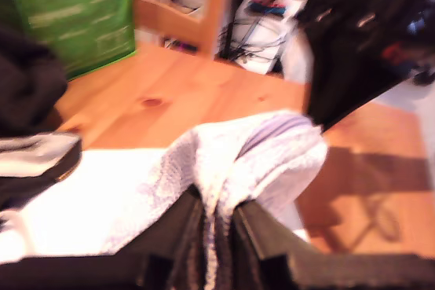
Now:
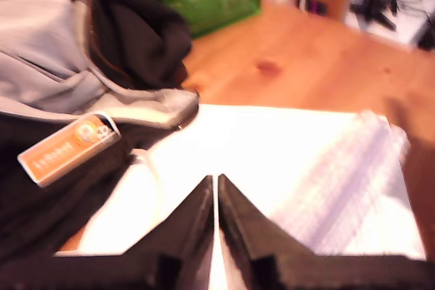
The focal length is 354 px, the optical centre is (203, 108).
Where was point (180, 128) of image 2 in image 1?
[59, 179]
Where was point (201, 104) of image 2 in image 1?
[83, 150]
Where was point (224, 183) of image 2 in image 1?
moved
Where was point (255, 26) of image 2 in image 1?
[133, 65]
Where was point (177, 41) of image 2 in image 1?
[48, 78]
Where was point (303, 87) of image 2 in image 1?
[191, 120]
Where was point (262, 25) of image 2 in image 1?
[141, 64]
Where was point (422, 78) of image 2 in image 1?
[291, 103]
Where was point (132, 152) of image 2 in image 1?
out of view
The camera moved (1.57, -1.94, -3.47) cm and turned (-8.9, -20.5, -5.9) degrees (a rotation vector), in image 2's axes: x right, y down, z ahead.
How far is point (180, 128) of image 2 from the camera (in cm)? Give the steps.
In image 1: (59, 179)
Lens distortion: small
With the camera's turn undone = (59, 179) rotated by (8.9, 20.5, 5.9) degrees = (191, 112)
Shift in y = 112 − 128 = -16 px
Pixels from centre = 112 − 108 = 4 px
Depth = (focal length × move down − pixels from centre × move ahead) ÷ shift = (354 × (-1.94) − 4 × (-3.47)) ÷ (-16) = (-686.76 − (-13.88)) ÷ (-16) = -672.88 ÷ (-16) = 42.1 cm
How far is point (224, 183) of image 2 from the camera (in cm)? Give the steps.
In image 1: it moved, so can't triangulate
Depth by eye ≈ 12.1 cm
